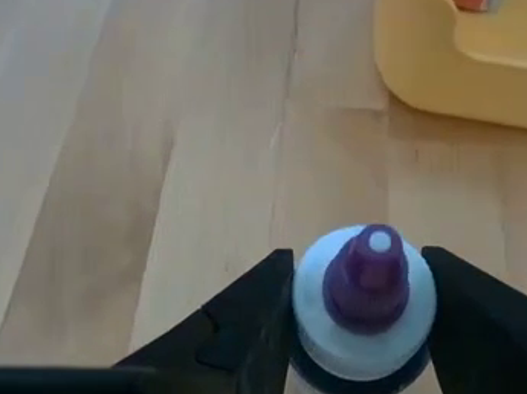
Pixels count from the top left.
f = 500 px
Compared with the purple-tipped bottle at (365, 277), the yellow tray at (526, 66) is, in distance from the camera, farther.
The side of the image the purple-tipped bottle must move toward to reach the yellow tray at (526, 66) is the right.
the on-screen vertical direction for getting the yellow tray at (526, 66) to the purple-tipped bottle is down
